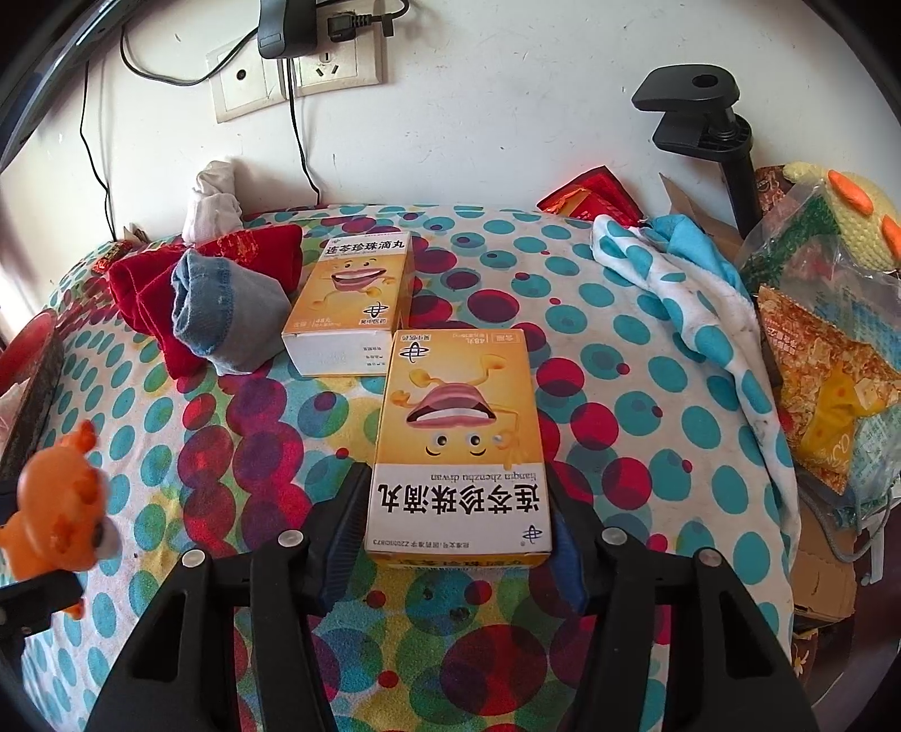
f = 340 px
Where in the image can you see a yellow box?
(459, 445)
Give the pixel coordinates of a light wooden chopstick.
No light wooden chopstick in this image.
